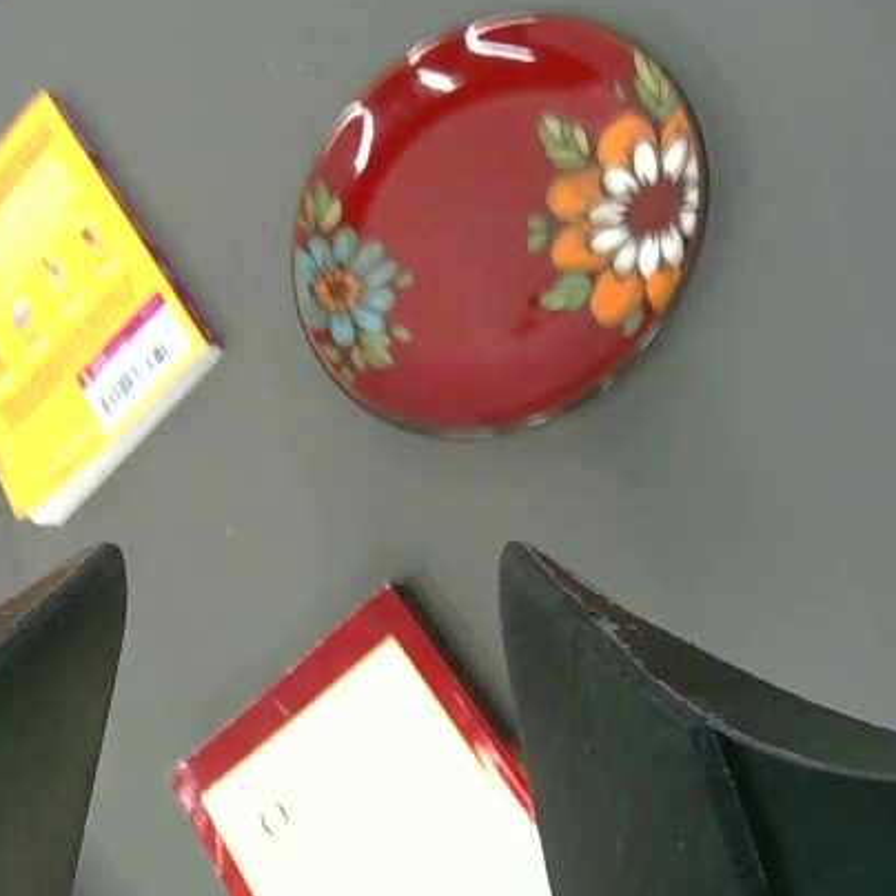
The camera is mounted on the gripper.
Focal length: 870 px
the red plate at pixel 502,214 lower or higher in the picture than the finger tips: higher
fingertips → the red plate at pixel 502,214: 213 mm
